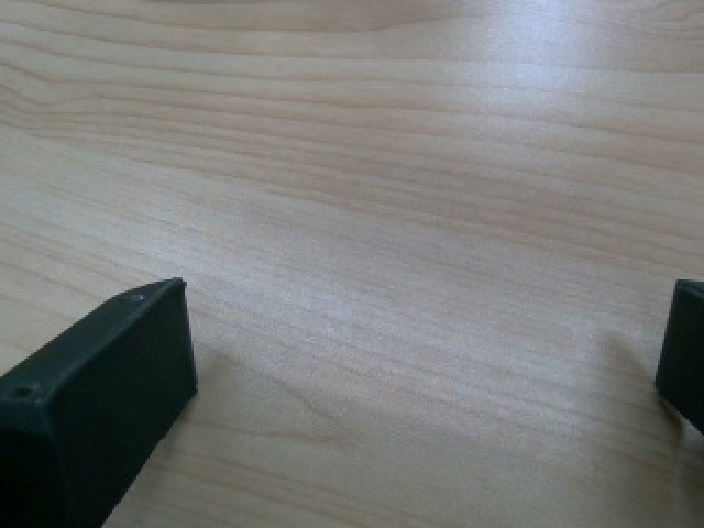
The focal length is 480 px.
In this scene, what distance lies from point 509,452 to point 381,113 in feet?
0.293

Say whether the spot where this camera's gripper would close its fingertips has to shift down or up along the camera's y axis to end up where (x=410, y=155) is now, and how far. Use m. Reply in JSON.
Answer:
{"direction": "up", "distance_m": 0.034}

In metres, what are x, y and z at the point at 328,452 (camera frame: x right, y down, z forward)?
(-0.004, 0.036, 0.091)

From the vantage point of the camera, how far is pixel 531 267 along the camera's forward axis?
0.348 ft

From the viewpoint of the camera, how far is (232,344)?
0.102 metres

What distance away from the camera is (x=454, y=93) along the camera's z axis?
0.431ft

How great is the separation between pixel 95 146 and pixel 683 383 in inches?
5.58

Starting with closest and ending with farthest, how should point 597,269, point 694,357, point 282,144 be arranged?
point 694,357 < point 597,269 < point 282,144

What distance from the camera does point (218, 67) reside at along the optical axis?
14.0 cm

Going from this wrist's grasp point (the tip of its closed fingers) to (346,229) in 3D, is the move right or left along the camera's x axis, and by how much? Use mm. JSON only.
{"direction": "left", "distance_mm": 18}

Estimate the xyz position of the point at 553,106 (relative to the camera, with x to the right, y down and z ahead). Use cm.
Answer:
(5.5, -4.3, 12.8)

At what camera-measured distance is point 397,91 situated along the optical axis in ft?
0.435

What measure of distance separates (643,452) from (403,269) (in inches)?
2.34

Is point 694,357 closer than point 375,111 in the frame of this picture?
Yes

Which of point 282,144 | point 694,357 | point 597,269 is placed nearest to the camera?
point 694,357

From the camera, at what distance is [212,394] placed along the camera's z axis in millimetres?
97

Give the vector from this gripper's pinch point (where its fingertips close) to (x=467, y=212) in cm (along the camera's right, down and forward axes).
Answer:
(1.1, -1.9, 0.2)

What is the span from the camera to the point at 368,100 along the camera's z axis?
132mm

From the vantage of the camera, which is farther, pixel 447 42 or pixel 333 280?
pixel 447 42

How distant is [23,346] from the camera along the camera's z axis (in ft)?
0.340

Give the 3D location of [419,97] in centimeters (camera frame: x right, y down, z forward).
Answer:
(1.9, -4.6, 13.1)

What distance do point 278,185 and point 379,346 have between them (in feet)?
0.157

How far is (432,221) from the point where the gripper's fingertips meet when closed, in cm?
1.7

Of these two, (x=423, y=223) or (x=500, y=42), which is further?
(x=500, y=42)

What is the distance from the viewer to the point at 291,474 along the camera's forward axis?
0.293 feet

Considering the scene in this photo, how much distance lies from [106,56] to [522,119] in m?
0.121

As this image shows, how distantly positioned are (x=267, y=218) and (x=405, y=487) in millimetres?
66
